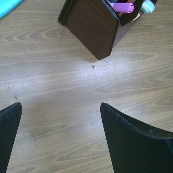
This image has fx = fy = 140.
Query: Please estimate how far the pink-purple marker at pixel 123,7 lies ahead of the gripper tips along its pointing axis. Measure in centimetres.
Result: Approximately 13.6 centimetres.
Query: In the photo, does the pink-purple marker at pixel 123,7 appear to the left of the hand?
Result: Nope.
